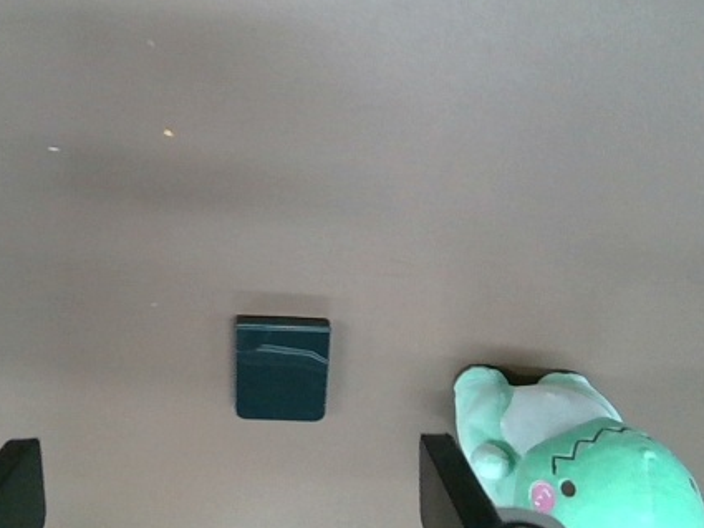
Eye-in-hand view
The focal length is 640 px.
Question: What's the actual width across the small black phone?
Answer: Approximately 7.2 cm.

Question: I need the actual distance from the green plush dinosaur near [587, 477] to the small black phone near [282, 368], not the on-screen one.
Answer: Approximately 21.9 cm.

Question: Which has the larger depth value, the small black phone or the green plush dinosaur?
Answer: The small black phone.

